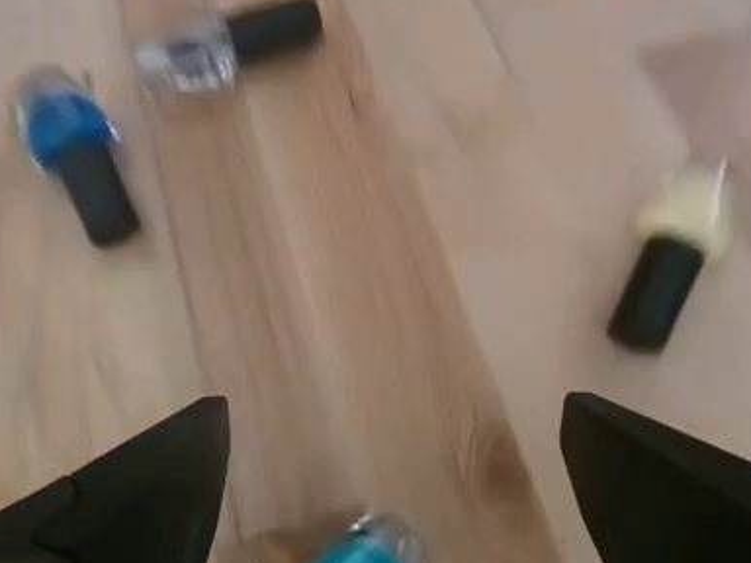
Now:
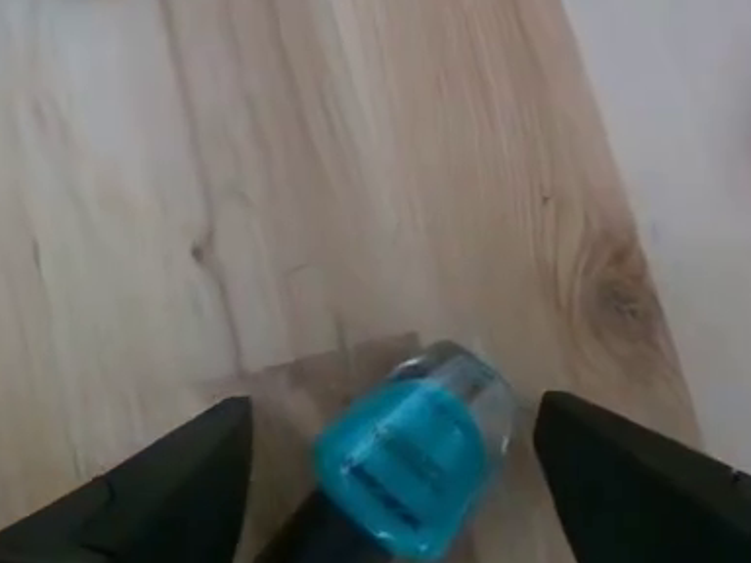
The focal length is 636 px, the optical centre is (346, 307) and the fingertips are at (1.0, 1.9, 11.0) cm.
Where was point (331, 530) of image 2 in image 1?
out of view
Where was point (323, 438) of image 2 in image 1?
out of view
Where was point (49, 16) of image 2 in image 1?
[103, 292]
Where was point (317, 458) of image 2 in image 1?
out of view
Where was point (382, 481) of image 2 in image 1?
out of view
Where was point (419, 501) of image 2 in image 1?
out of view
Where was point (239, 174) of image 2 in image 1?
[236, 396]
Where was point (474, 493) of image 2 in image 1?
out of view
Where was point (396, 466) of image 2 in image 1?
out of view
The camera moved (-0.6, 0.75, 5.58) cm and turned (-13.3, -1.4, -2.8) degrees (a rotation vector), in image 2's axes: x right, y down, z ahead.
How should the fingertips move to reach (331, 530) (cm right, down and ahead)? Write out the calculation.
Match in image 1: out of view, so can't triangulate
Depth by eye: about 9.5 cm
Right of the camera = (x - centre x) * depth / focal length = (331 - 346) * 9.5 / 636 = -0.2 cm
Down from the camera = (y - centre y) * depth / focal length = (530 - 307) * 9.5 / 636 = 3.3 cm
Offset = (right, down, depth) - fingertips = (-0.2, 3.3, 9.5) - (1.0, 1.9, 11.0) = (-1.2, 1.4, -1.5) cm
Would the fingertips close on that exact spot? yes
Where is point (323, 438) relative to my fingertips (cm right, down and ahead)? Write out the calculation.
Match in image 1: out of view, so can't triangulate
Depth by eye: about 9.8 cm
Right of the camera = (x - centre x) * depth / focal length = (323 - 346) * 9.8 / 636 = -0.4 cm
Down from the camera = (y - centre y) * depth / focal length = (438 - 307) * 9.8 / 636 = 2.0 cm
Offset = (right, down, depth) - fingertips = (-0.4, 2.0, 9.8) - (1.0, 1.9, 11.0) = (-1.4, 0.1, -1.2) cm
Would the fingertips close on that exact spot? yes
